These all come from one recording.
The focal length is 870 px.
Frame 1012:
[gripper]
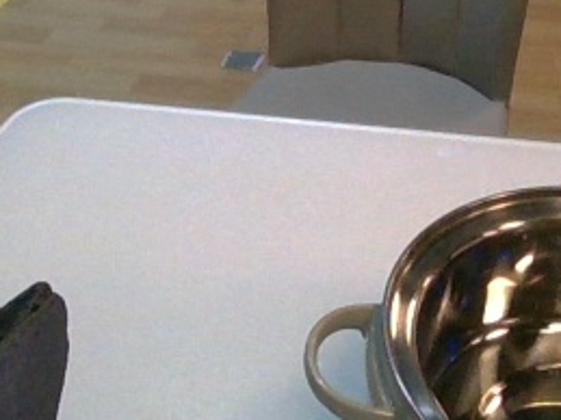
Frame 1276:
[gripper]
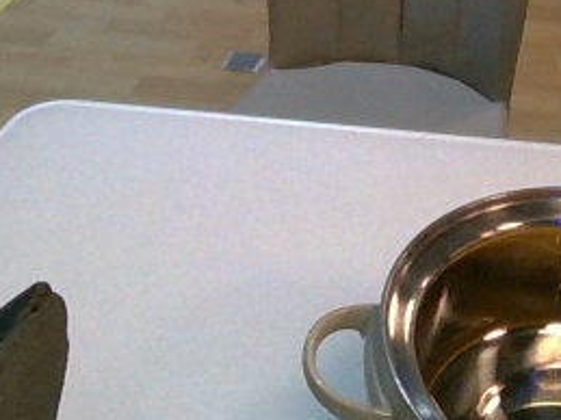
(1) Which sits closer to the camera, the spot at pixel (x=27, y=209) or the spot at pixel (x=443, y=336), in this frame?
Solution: the spot at pixel (x=443, y=336)
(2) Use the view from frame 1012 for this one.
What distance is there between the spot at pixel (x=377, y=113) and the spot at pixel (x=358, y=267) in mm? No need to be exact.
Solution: 860 millimetres
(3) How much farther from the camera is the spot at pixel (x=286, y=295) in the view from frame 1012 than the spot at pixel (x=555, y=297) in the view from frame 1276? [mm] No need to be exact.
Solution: 140 millimetres
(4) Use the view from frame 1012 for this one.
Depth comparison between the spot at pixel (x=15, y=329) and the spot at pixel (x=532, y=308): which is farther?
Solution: the spot at pixel (x=532, y=308)
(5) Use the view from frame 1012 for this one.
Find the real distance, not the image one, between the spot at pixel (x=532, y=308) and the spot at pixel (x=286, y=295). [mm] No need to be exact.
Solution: 203 millimetres
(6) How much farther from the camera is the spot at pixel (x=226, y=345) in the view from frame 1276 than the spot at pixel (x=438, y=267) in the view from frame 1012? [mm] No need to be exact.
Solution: 147 millimetres
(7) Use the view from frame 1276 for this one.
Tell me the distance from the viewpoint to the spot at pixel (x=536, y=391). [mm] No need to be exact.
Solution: 511 millimetres
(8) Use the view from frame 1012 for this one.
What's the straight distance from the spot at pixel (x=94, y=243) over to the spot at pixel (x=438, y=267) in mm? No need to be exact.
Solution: 343 millimetres
